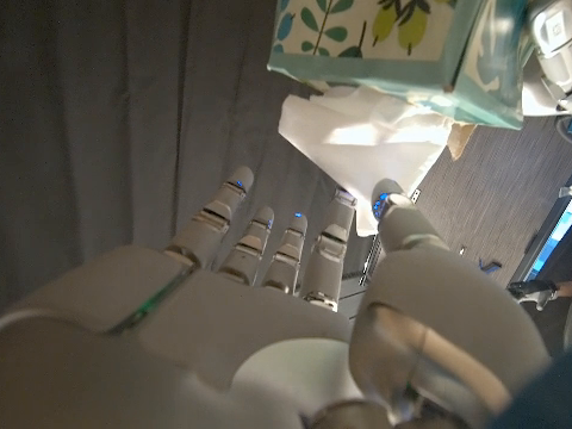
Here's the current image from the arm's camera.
Question: what is distance of the tissue at <365, 135> to the camera
Answer: 12.2 centimeters

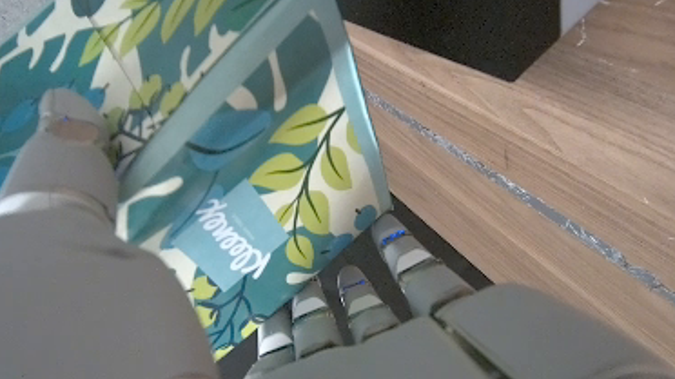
Question: what is distance of the point at <429, 171> to the camera
Answer: 54.4 centimeters

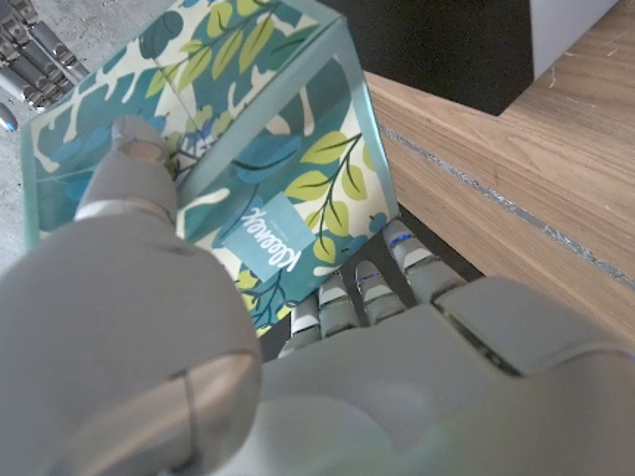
Question: what is distance of the point at <491, 94> to the camera
Answer: 15.2 centimeters

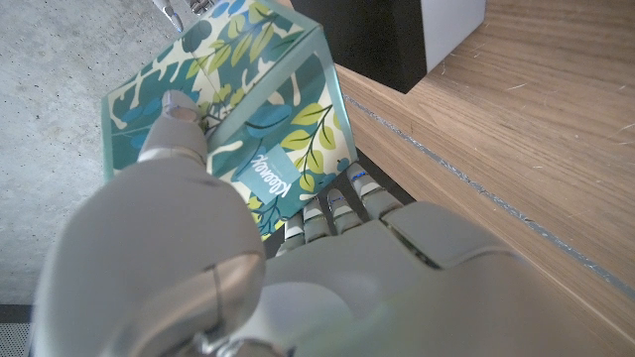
Question: what is distance of the point at <499, 173> to the camera
Answer: 27.4 centimeters

